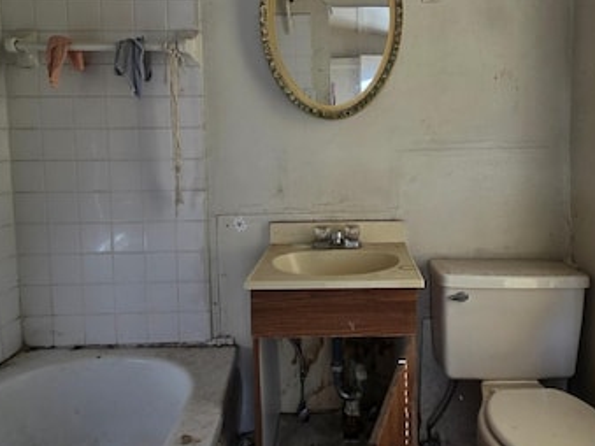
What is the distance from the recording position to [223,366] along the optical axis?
5.71 ft

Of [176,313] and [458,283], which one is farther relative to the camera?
[176,313]

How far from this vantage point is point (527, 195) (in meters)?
1.65

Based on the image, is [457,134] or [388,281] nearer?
[388,281]

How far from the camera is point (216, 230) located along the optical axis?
181 cm

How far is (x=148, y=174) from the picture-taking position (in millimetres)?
1788

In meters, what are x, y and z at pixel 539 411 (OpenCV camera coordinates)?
(0.70, 0.53, 1.31)

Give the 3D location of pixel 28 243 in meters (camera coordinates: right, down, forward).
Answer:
(-0.95, 0.05, 1.89)

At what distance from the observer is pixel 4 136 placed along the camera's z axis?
5.88 feet

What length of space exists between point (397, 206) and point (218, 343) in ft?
2.78

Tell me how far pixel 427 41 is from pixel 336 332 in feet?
3.49

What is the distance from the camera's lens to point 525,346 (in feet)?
5.00

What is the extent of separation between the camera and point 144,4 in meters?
1.66

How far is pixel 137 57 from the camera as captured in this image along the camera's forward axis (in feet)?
5.31

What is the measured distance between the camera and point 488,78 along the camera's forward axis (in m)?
1.59

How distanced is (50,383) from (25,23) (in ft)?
4.11

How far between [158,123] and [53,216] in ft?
1.68

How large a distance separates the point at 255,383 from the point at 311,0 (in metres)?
1.28

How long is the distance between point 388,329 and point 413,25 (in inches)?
41.8

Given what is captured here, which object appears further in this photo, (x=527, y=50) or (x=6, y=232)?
(x=6, y=232)

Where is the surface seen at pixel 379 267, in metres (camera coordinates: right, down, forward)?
(0.30, 0.15, 1.63)
